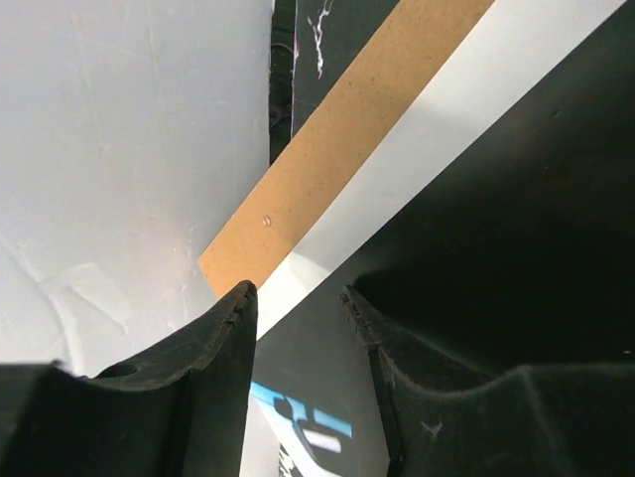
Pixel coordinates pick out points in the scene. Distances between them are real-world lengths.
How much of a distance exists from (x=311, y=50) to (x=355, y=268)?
0.07 m

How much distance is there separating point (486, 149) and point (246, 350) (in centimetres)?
8.3

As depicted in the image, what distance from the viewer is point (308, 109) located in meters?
0.14

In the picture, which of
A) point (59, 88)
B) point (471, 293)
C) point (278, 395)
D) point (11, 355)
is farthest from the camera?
point (278, 395)

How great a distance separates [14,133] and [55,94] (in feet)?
0.07

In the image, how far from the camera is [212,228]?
0.24 metres

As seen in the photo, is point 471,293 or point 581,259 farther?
point 471,293

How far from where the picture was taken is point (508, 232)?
0.10m

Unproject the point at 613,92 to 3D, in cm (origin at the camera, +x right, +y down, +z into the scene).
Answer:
(5.2, -2.6, 7.7)

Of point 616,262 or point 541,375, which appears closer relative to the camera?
point 541,375

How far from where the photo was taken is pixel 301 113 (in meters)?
0.14

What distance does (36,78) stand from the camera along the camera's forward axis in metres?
0.15

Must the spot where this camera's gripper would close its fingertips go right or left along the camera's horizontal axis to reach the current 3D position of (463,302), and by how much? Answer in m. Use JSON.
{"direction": "right", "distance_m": 0.048}

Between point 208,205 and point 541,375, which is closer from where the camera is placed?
point 541,375

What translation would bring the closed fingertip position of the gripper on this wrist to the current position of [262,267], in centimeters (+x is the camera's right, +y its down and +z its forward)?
(-1.8, -0.6, 4.6)

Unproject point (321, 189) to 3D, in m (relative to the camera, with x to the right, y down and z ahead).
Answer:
(0.001, -0.016, 0.145)

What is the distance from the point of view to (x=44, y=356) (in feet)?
0.66

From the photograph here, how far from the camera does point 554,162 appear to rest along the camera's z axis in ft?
0.29

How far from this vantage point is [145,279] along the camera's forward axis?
0.741ft

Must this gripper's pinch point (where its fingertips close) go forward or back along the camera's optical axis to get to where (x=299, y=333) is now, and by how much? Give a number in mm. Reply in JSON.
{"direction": "forward", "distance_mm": 41}

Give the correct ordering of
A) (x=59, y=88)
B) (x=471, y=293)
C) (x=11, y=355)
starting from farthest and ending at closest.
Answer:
(x=11, y=355)
(x=59, y=88)
(x=471, y=293)

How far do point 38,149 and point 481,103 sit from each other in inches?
6.23

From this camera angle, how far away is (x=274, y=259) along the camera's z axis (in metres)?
0.18

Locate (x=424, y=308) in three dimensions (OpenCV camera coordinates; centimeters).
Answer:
(3.2, 2.1, 13.1)

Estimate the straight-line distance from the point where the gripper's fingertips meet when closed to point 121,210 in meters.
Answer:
0.10

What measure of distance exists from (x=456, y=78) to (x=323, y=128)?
0.05 metres

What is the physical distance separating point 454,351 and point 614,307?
1.87 inches
